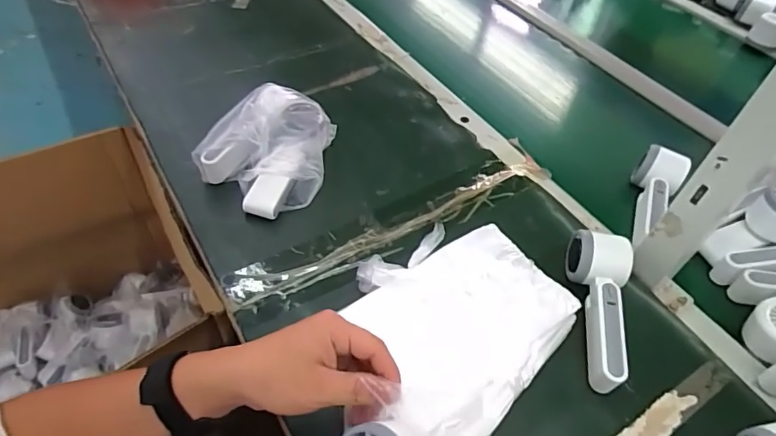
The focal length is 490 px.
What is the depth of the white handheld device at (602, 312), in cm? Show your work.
Opposite edges: (600, 232), (593, 390)
Actual size: about 16.1 cm
Size in the image = sqrt((600 - 593)^2 + (390 - 232)^2) = 158 px
Depth = focal length * actual size / size in the image = 490 * 16.1 / 158 = 49.9 cm
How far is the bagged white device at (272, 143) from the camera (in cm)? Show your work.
Opposite edges: (320, 105), (244, 211)
Actual size: about 16.5 cm
Size in the image = sqrt((320 - 244)^2 + (211 - 105)^2) = 130 px
Depth = focal length * actual size / size in the image = 490 * 16.5 / 130 = 62.2 cm
